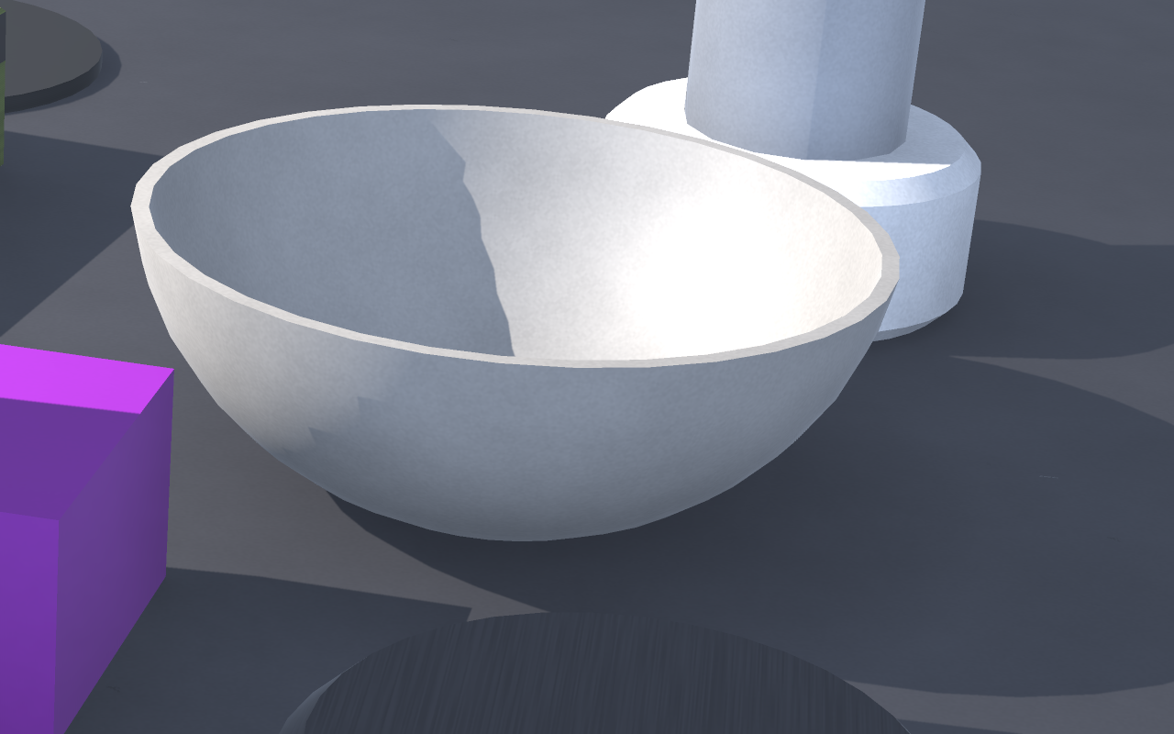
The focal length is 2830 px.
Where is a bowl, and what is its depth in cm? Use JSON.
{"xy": [512, 281], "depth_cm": 54.2}
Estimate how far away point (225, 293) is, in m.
0.440
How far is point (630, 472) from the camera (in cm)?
44.3
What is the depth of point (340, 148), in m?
0.533
